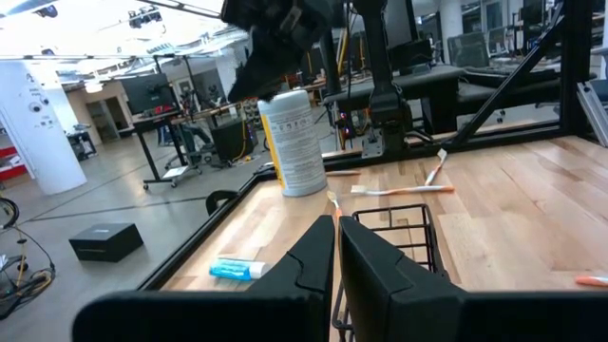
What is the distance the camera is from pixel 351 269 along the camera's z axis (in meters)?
0.086

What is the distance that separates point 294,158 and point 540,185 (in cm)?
41.1

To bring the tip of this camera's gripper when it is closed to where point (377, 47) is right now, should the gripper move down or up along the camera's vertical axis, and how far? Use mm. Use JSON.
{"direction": "up", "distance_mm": 283}

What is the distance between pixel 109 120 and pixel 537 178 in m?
5.624

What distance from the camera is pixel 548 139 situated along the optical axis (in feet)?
1.962

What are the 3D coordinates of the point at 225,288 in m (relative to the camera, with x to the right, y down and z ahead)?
(-0.107, 0.152, 0.404)

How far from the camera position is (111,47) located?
451.0cm

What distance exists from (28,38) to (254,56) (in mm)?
5528

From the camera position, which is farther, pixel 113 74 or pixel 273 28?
pixel 113 74

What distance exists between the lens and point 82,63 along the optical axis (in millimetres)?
4453

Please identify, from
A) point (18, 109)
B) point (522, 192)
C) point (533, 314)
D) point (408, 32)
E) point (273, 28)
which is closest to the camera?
point (533, 314)

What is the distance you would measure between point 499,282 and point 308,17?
13.53 inches

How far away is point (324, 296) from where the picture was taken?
2.38 inches

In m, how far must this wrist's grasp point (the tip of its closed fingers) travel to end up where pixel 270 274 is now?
0.048

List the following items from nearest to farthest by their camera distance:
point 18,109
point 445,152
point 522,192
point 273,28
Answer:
point 273,28 → point 522,192 → point 445,152 → point 18,109

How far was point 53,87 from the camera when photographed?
4.342 m

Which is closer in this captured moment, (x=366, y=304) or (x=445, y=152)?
(x=366, y=304)

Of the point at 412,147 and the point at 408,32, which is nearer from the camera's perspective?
the point at 412,147

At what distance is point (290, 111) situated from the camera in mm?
591

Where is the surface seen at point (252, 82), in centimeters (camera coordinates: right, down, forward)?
(-6.0, -10.0, 33.6)

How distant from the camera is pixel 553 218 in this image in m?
0.384

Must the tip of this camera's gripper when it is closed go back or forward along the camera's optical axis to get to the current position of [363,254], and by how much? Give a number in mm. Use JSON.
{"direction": "back", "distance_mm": 34}

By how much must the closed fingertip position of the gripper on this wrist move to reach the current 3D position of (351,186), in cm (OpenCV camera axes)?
(7.9, 0.8, 51.0)

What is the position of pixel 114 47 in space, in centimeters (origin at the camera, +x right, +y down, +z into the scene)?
(-285.8, -186.4, 452.6)

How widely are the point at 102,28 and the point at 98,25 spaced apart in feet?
0.205

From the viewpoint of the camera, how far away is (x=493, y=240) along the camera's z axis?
14.72 inches

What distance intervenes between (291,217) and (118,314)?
0.531 m
